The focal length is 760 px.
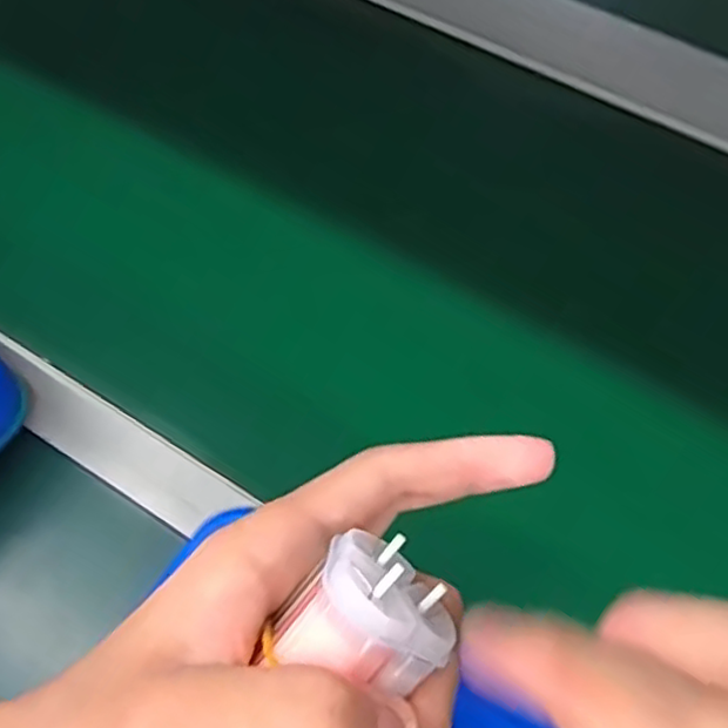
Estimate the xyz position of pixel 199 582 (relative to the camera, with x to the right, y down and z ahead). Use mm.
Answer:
(-40, 53, 177)

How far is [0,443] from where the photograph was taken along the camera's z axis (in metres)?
0.415

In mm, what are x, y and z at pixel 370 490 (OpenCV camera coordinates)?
(1, 34, 199)

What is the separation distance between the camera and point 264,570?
0.589 ft

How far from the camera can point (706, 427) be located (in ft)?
2.438

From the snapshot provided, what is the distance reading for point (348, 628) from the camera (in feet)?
0.531

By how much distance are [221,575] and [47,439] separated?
0.318m

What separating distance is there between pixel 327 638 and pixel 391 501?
50 mm

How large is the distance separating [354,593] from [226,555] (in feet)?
0.115

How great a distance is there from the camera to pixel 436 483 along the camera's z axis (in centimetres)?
20.5

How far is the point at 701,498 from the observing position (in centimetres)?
73.3

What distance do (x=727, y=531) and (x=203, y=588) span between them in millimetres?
658

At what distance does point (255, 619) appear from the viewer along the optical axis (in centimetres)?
17.5

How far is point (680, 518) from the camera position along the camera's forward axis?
74.1 centimetres

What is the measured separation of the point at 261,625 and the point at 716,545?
650 mm

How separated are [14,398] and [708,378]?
0.625m

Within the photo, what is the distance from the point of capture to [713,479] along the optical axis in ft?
2.395

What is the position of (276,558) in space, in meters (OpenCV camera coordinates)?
(-0.021, 0.047, 0.182)
